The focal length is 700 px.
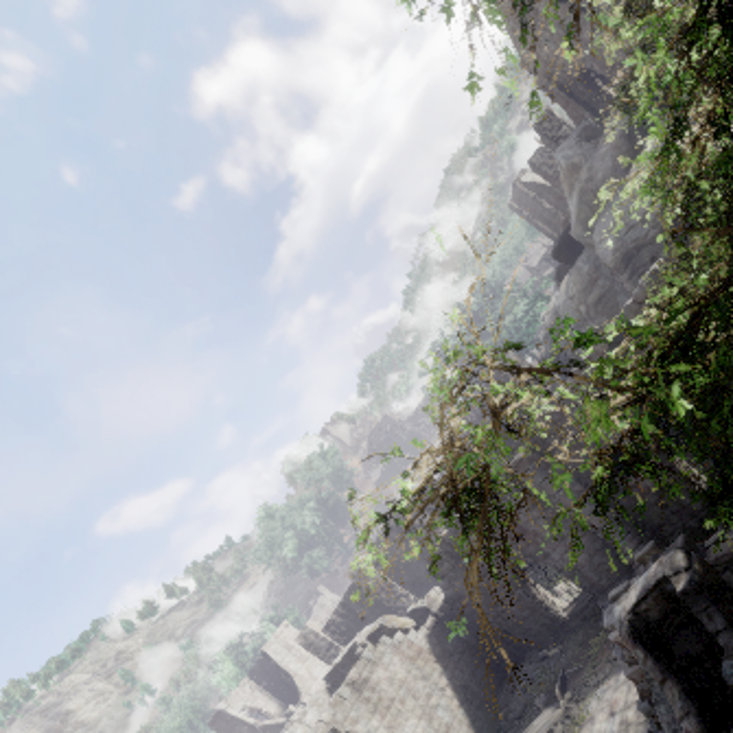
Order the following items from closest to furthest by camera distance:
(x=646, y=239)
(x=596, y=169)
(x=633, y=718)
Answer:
(x=633, y=718) < (x=646, y=239) < (x=596, y=169)

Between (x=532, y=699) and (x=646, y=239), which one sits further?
(x=646, y=239)

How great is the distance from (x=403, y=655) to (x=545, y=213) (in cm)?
3758

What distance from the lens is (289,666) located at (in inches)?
1724

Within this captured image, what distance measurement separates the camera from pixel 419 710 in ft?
84.1

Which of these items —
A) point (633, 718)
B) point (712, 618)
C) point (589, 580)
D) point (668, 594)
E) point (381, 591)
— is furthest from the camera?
point (381, 591)

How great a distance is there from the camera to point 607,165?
1201 inches

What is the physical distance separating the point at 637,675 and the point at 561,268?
3412cm

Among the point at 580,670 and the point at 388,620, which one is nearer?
the point at 580,670

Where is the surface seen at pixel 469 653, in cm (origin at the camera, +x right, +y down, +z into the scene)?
(446, 1252, 2850)

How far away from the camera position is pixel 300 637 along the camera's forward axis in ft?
127

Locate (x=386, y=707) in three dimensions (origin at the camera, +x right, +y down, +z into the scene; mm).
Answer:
(728, 13195, 25168)

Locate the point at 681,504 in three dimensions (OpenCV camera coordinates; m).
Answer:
(10.40, 4.56, 21.74)

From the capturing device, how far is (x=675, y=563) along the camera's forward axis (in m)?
6.58

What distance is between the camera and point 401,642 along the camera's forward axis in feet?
90.6

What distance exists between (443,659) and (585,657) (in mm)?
6812

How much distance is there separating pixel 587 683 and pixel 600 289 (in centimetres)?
1795

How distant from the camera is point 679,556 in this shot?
6.59 metres

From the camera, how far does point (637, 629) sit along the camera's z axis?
22.9 ft

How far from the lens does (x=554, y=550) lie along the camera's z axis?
2487cm

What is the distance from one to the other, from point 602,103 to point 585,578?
24645 millimetres

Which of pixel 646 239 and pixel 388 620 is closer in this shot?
pixel 646 239

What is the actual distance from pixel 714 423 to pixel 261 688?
52180mm
